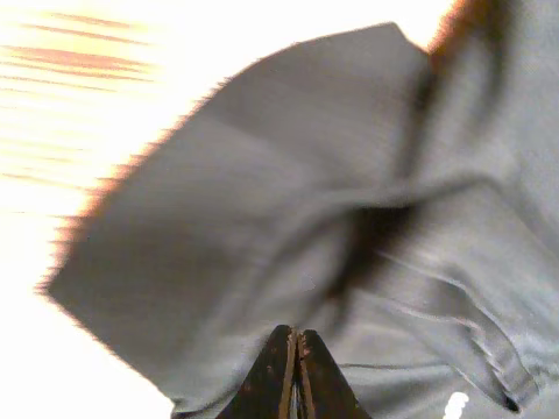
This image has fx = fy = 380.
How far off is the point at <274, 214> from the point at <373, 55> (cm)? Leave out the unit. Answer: 7.6
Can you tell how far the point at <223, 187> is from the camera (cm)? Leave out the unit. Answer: 15.2
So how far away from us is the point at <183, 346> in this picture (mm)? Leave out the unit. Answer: 168
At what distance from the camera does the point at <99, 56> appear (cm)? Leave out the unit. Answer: 12.9
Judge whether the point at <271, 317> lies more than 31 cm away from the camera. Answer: no
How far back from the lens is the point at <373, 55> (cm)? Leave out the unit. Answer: 14.8
